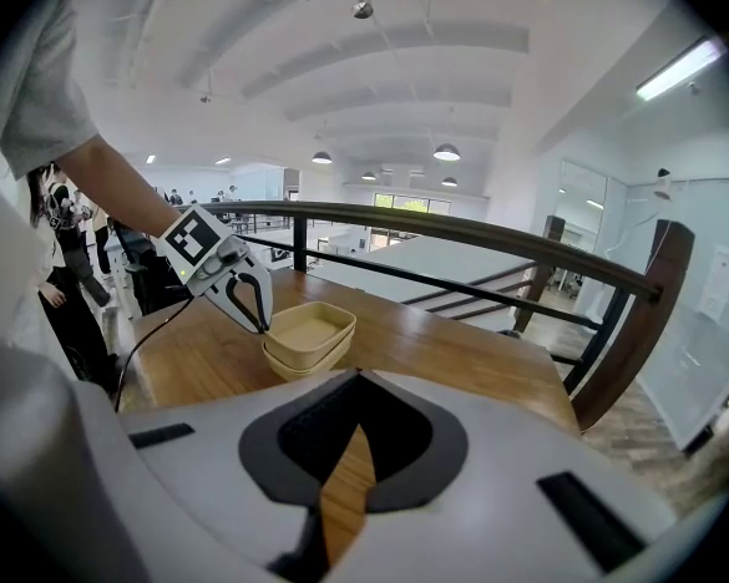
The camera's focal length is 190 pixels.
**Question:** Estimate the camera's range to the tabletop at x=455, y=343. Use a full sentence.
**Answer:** Looking through the camera, the tabletop at x=455, y=343 is about 43.2 cm away.

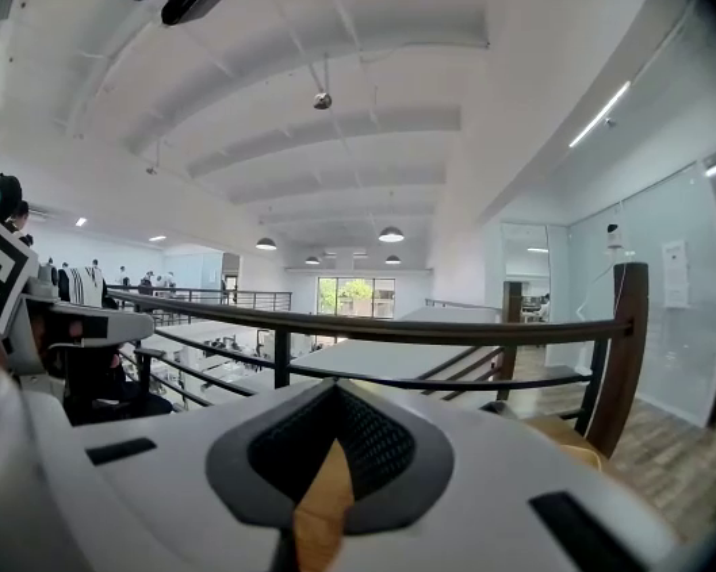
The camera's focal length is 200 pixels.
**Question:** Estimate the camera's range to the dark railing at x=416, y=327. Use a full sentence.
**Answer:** Looking through the camera, the dark railing at x=416, y=327 is about 69.5 cm away.

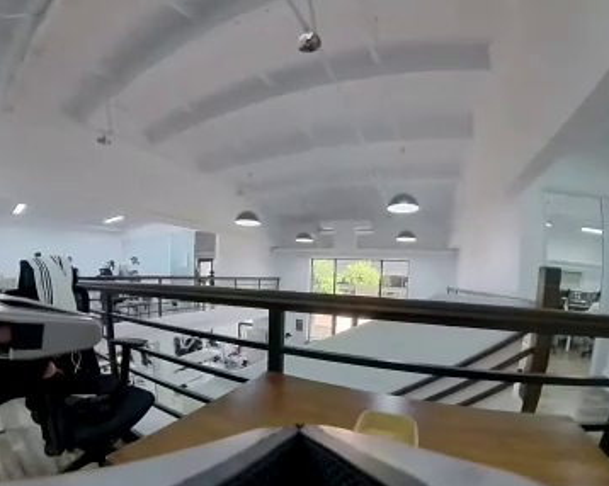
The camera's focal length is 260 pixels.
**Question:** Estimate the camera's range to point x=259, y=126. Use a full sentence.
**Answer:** Looking through the camera, point x=259, y=126 is about 441.6 cm away.

